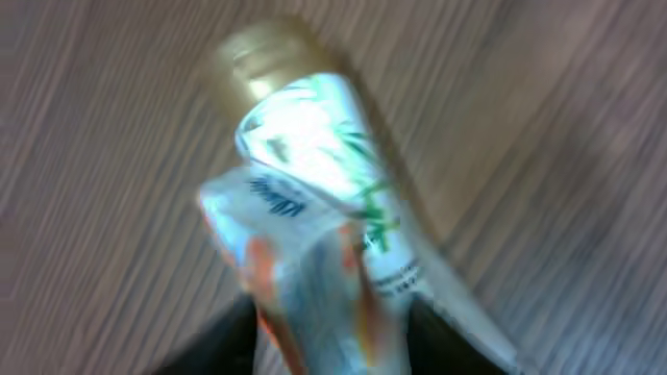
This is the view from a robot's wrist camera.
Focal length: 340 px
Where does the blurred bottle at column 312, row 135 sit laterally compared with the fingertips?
Roughly 0.007 meters to the left for the blurred bottle at column 312, row 135.
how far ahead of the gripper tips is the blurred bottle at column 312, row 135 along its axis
Approximately 0.052 meters.
